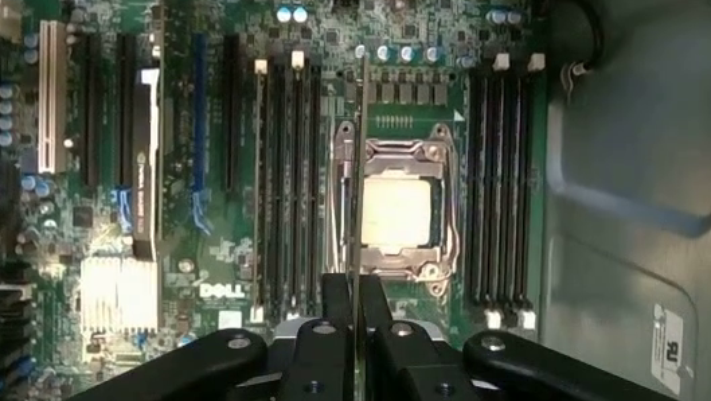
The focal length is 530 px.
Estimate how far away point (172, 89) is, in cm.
25.4
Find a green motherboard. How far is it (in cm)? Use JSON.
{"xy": [184, 217], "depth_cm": 28.1}
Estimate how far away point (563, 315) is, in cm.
29.2
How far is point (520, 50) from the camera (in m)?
0.313
